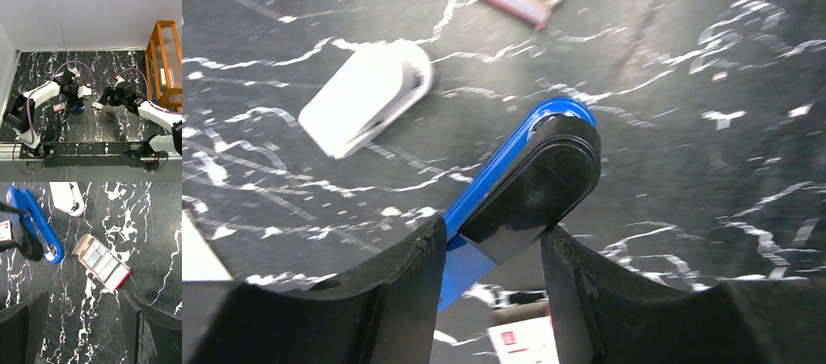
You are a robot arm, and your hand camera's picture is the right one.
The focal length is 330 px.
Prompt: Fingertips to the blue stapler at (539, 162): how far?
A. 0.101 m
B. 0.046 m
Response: B

